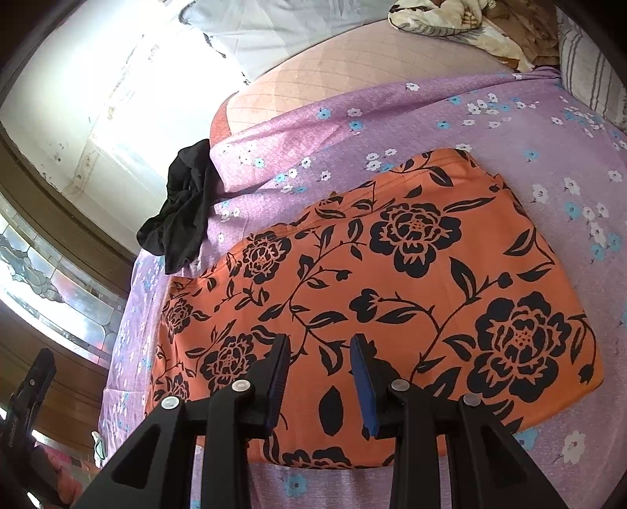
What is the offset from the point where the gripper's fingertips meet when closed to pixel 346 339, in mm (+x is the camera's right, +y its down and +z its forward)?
(20, 10, 41)

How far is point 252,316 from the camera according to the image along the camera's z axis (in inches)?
9.13

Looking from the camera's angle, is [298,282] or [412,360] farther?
[298,282]

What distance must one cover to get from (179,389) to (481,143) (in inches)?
18.85

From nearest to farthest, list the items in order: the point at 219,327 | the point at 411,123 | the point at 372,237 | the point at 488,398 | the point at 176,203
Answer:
1. the point at 488,398
2. the point at 372,237
3. the point at 219,327
4. the point at 411,123
5. the point at 176,203

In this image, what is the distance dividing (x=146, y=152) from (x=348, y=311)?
0.937 meters

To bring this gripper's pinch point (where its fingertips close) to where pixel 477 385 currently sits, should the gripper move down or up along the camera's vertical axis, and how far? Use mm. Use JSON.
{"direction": "down", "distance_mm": 29}

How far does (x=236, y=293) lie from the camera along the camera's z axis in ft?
0.882

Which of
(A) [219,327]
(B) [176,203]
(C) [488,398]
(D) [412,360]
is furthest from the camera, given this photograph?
(B) [176,203]

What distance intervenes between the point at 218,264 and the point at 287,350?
272 millimetres

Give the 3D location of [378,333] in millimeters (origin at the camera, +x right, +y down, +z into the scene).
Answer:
(42, 40, 161)

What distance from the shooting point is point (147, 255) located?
63.8cm

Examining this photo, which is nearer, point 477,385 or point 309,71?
point 477,385

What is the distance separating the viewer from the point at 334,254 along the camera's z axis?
21.7 cm

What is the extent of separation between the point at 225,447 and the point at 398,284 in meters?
0.154

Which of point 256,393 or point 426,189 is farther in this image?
point 426,189

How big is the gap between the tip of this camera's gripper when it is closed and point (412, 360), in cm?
6.5

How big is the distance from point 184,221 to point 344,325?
452 mm

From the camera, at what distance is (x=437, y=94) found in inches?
11.17

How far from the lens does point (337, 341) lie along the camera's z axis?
0.172m

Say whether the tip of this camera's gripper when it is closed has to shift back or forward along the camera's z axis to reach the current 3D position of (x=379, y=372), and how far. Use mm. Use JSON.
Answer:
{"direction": "back", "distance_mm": 47}

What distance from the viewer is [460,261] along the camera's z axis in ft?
0.493

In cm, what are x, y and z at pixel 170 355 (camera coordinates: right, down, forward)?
(-20.4, 11.1, 27.7)

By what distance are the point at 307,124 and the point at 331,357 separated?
38.4cm

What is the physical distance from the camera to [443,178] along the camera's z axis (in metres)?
0.196

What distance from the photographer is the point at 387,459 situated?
0.110m

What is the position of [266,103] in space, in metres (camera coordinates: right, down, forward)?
(-0.099, -0.332, 0.373)
